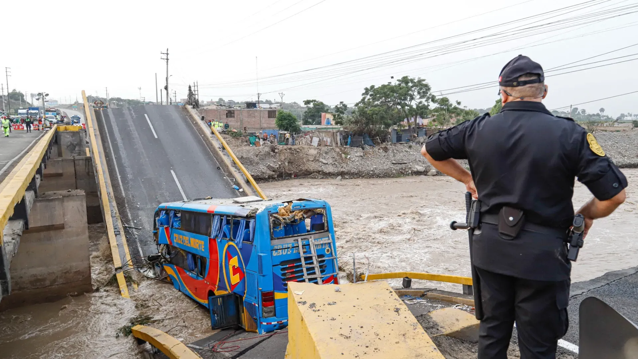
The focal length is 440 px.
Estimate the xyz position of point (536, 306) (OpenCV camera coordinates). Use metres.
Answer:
(1.22, 0.71, 2.48)

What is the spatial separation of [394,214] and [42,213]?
17277mm

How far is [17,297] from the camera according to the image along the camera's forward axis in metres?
11.9

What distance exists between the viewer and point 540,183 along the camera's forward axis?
2449 mm

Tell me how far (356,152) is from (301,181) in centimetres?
720

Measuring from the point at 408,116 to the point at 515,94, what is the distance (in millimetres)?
46001

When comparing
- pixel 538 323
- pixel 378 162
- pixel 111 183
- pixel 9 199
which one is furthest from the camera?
pixel 378 162

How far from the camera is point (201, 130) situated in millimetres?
24844

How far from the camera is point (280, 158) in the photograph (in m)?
38.6

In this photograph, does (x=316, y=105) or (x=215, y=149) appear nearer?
(x=215, y=149)

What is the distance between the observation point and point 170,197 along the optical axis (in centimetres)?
1839

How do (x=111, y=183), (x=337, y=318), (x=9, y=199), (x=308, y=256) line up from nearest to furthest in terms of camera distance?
(x=337, y=318) < (x=9, y=199) < (x=308, y=256) < (x=111, y=183)

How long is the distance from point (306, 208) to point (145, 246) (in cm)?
904

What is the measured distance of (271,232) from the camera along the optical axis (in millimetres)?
8312

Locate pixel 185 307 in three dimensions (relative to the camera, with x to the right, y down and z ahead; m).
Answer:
(-3.45, 3.31, 11.46)

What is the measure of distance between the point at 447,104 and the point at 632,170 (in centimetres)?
1919

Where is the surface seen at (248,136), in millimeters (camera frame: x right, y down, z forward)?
(-7039, -4323, 44281)

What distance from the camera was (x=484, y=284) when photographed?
2.72 meters

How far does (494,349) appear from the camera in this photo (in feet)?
8.96

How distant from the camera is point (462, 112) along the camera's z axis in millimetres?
49438

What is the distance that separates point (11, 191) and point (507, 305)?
26.6ft

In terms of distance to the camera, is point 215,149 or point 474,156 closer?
point 474,156

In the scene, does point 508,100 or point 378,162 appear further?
point 378,162
